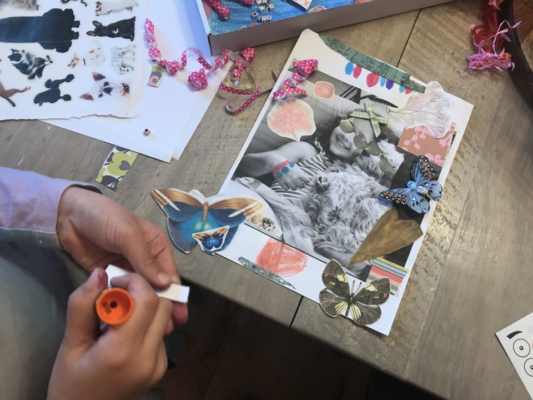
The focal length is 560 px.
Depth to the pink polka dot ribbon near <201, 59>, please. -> approximately 27.7 inches
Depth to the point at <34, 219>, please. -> approximately 22.9 inches
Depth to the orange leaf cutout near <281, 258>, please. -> approximately 25.1 inches
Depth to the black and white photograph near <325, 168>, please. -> approximately 26.5 inches
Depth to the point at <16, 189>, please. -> approximately 23.1 inches
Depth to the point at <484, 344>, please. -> approximately 25.1 inches
